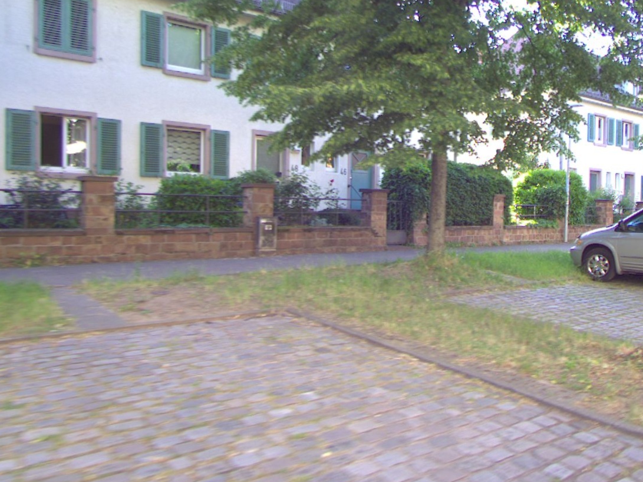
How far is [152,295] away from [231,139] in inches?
386

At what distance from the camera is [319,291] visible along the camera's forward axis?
869cm

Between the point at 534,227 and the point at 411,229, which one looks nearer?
the point at 411,229

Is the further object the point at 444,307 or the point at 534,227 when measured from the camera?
the point at 534,227

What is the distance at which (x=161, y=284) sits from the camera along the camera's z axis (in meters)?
8.61

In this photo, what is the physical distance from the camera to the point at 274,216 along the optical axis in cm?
1535

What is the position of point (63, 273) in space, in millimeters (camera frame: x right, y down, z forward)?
(-4012, 486, 9710)

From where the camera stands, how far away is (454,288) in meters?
9.40

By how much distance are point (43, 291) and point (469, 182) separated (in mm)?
12269

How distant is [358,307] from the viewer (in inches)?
289

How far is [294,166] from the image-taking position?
1491cm

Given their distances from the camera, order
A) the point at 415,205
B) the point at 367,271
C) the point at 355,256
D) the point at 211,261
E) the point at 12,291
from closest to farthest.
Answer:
the point at 12,291, the point at 367,271, the point at 211,261, the point at 355,256, the point at 415,205

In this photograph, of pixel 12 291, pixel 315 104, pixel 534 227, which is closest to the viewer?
pixel 12 291

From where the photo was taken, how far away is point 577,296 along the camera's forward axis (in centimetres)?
914

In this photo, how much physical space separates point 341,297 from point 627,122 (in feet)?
91.4

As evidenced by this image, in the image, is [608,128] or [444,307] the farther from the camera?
[608,128]

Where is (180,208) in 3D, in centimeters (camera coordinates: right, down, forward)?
(-286, -64, 1244)

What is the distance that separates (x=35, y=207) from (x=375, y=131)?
618cm

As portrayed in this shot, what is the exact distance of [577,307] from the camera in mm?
8185

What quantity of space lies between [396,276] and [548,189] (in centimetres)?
1173

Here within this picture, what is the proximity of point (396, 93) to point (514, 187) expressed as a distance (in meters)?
13.6

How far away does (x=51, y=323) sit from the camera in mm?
6402

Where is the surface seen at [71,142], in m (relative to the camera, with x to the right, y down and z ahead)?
(-6.13, -2.35, 15.17)
